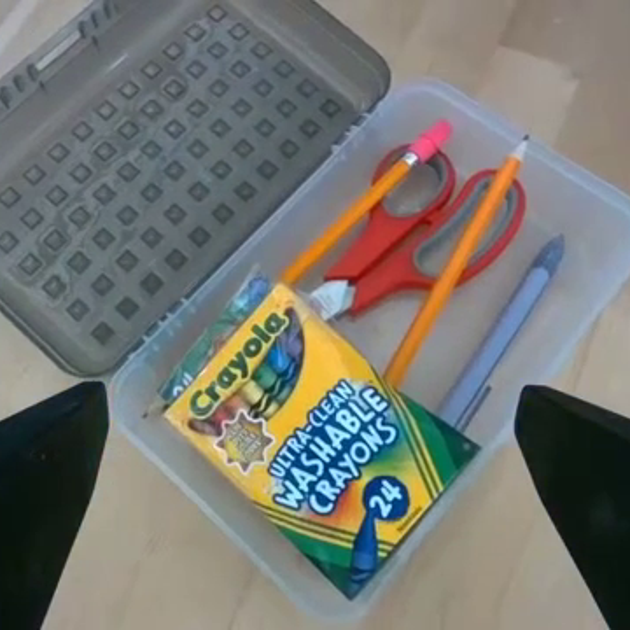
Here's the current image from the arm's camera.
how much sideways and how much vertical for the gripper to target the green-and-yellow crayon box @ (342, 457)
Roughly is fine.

Right by 2 cm, then down by 6 cm.

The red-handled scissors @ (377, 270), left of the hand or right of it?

Right.

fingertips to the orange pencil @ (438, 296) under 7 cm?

No.

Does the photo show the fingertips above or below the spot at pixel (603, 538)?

Above.

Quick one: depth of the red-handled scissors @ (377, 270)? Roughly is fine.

Around 27 cm.

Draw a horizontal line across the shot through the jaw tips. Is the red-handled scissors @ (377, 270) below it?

No.

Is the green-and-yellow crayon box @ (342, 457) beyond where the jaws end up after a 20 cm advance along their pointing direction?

No.

